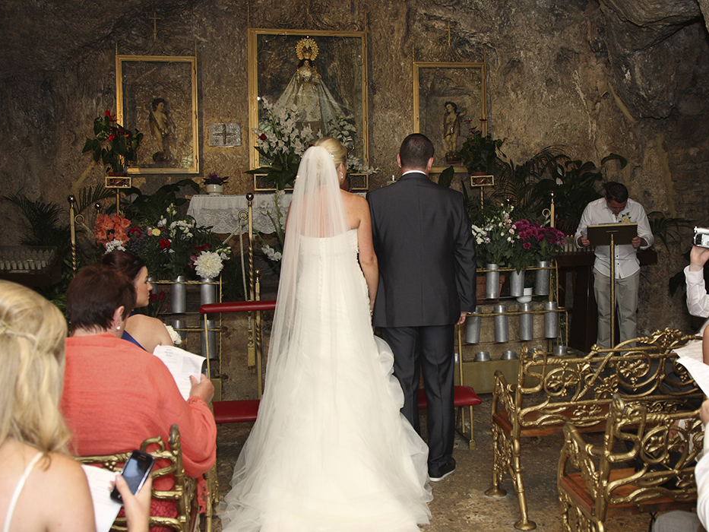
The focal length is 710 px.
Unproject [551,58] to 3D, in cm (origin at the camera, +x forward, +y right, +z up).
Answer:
(998, 280, 296)

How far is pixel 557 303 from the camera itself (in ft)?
21.1

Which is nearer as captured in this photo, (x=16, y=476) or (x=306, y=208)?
(x=16, y=476)

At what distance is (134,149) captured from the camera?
907cm

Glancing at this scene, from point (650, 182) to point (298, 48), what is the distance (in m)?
5.14

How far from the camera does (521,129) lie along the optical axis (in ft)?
32.9

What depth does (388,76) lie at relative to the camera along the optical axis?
1020 cm

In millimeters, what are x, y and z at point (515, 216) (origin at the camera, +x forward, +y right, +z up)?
(7249, 1662, 513)

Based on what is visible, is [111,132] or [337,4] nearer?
[111,132]

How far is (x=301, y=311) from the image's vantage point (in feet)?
13.6

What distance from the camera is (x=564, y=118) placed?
9993 mm

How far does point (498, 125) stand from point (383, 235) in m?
6.16

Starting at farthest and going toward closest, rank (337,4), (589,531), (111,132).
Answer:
(337,4)
(111,132)
(589,531)

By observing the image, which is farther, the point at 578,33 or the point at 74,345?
the point at 578,33

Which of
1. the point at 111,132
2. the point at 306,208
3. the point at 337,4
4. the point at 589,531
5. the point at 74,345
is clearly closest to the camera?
the point at 74,345

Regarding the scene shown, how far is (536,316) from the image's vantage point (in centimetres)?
651

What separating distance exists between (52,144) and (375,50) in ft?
14.8

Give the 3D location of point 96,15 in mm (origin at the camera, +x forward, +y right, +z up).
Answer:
(9495, -3311, 3227)

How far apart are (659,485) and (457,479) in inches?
70.5

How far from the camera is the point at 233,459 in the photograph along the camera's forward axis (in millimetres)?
5144

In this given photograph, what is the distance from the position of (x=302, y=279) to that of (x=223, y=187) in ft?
18.8

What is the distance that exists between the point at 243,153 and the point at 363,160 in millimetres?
1658

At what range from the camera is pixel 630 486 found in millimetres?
2908
